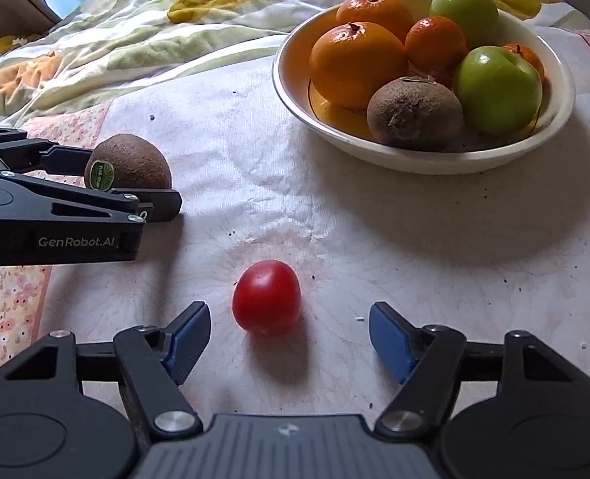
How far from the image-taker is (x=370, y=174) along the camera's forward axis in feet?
0.70

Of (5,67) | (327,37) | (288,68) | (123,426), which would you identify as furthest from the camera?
(5,67)

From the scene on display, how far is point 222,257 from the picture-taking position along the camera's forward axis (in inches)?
7.97

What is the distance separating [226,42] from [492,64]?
64.2 centimetres

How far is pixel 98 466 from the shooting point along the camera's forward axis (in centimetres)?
4.3

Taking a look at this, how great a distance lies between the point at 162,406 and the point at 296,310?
0.10 m

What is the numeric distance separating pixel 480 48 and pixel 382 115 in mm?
77

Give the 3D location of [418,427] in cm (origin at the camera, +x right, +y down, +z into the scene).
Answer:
(2.1, 3.2, 5.7)

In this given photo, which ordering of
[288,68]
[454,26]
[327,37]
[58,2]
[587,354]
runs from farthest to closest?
[58,2] → [288,68] → [327,37] → [454,26] → [587,354]

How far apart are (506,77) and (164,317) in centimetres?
21.4

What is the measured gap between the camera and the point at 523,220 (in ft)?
0.59

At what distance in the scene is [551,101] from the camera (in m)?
0.19

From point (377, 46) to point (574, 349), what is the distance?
191mm

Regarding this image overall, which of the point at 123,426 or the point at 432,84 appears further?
the point at 432,84

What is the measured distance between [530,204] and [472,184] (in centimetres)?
3.6

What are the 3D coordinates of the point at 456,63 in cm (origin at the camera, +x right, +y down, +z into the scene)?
(9.3, -9.9, 19.0)

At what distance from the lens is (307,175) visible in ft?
0.73

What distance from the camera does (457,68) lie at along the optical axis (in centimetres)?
18.8

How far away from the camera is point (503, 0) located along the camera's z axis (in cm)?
60.8

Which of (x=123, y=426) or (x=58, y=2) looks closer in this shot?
(x=123, y=426)

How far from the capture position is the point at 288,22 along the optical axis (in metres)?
0.67

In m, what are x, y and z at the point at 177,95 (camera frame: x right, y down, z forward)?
(-0.099, -0.120, 0.298)
